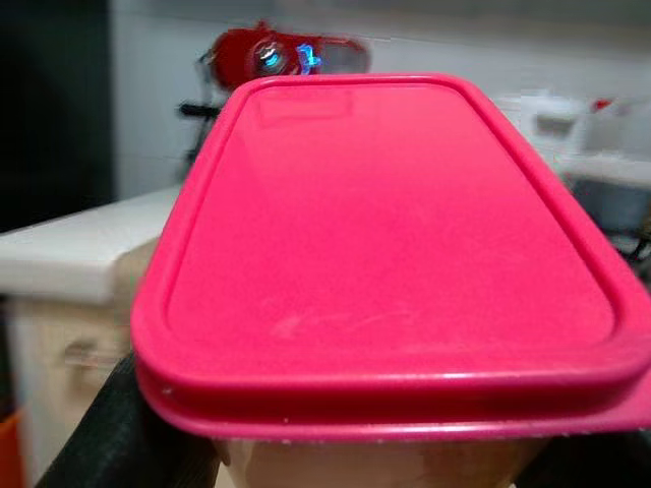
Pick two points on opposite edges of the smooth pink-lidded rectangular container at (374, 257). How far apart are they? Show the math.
Actual size ≈ 6.8 cm
Edge pixels: (153, 257), (620, 257)
Apparent size = 620 - 153 = 467 px
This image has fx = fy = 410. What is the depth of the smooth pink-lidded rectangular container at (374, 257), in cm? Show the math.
Depth = focal length × actual size / apparent size = 410 × 6.8 / 467 = 6.0 cm
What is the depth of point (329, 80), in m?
0.100
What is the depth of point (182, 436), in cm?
6.1
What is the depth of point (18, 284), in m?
0.360
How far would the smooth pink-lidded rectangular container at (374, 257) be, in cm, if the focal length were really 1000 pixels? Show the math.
Depth = focal length × actual size / apparent size = 1000 × 6.8 / 467 = 14.6 cm
